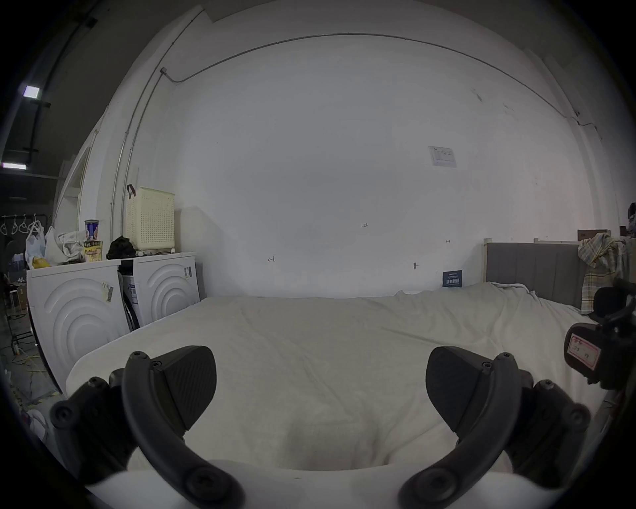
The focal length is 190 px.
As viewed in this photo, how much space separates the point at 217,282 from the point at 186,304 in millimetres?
323

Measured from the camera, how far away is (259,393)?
35.4 centimetres

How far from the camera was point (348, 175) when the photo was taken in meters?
1.196

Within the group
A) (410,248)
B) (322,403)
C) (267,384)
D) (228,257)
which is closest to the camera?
(322,403)

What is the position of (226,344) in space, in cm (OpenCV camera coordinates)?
(-32.7, 31.7, 57.3)

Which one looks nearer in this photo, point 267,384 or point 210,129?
point 267,384

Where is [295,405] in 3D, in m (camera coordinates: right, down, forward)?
(-0.050, 0.324, 0.320)

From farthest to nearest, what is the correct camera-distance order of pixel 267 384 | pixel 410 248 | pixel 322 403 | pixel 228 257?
pixel 228 257 → pixel 410 248 → pixel 267 384 → pixel 322 403

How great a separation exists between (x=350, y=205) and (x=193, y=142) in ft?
5.213

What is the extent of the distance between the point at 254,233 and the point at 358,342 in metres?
1.030

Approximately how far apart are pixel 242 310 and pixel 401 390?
0.849 metres

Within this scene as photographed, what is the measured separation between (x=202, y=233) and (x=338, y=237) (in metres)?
1.091

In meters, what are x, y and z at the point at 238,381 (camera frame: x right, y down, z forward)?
(-0.209, 0.327, 0.390)

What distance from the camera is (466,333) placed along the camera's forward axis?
0.487 metres

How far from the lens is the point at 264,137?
1250mm

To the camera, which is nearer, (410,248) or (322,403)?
(322,403)

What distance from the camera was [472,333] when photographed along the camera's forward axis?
1.549ft

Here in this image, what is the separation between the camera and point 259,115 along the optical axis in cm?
124.6

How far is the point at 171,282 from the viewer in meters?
0.966

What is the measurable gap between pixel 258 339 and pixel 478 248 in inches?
60.63

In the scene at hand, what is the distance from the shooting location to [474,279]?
3.636 feet

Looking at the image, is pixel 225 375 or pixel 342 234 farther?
pixel 342 234

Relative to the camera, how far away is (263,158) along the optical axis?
1260 mm
